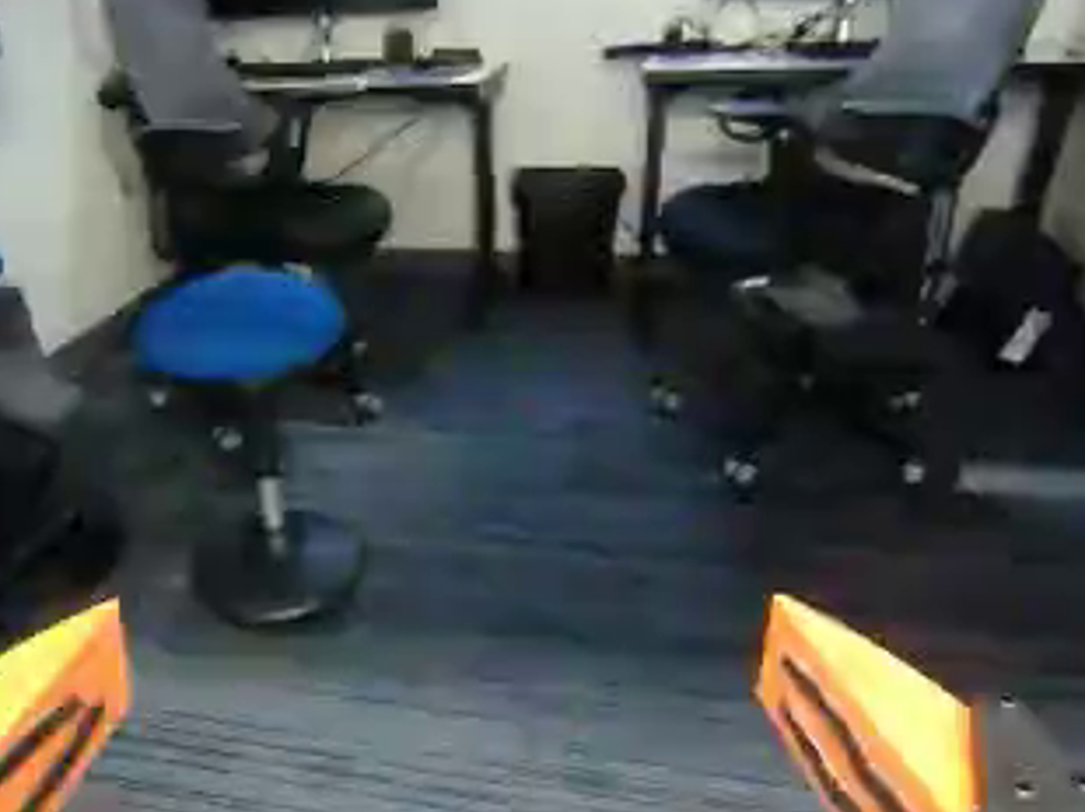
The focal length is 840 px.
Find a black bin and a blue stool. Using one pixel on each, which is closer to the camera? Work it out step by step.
Black bin: pixel (565, 204), depth ≈ 281.2 cm
Blue stool: pixel (239, 330), depth ≈ 129.0 cm
Compare the depths: 129.0 < 281.2
Closer to the camera: blue stool
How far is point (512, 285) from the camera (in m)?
3.04
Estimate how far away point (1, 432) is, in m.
2.06
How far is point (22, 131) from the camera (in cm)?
232.3
